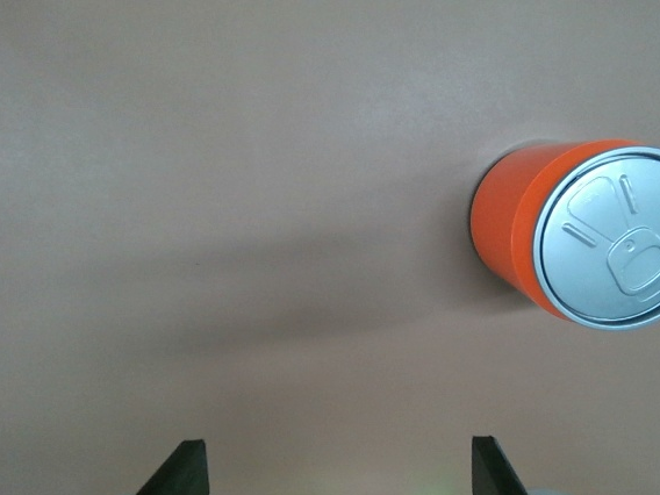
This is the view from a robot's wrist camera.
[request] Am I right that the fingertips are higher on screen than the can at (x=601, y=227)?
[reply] No.
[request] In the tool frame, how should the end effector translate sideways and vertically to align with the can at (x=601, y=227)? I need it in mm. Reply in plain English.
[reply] Shift 214 mm right and 80 mm up.
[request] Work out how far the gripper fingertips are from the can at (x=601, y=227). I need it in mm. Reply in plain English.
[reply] 326 mm, roughly.
